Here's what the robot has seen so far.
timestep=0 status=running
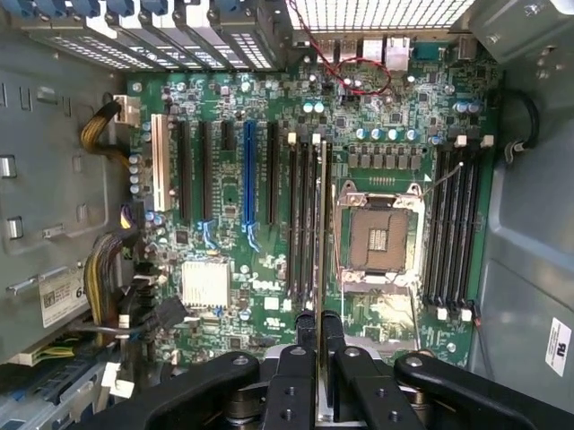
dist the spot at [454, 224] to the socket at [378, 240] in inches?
Roughly 2.6 inches.
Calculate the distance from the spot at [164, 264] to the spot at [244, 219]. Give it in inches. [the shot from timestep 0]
Roughly 3.8 inches in a straight line.
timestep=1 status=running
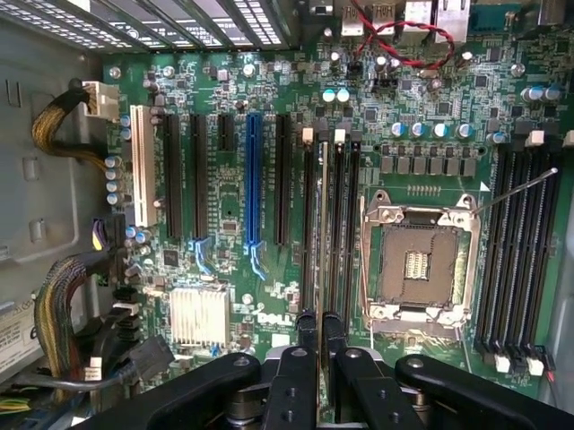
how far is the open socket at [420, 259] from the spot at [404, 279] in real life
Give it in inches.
It's about 0.7 inches.
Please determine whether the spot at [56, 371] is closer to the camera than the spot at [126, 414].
no
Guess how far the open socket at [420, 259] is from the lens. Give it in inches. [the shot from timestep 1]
I'd say 9.6 inches.
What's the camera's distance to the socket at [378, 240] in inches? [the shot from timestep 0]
Around 12.4 inches.
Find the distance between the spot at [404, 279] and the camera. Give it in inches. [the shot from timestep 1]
Somewhere near 9.7 inches.
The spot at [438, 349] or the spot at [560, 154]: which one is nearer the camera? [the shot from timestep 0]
The spot at [560, 154] is closest.
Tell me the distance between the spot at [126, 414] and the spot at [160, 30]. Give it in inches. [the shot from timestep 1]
~8.1 inches
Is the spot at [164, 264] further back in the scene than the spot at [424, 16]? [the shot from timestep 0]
yes
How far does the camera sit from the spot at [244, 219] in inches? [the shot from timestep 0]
Estimated at 12.6 inches.
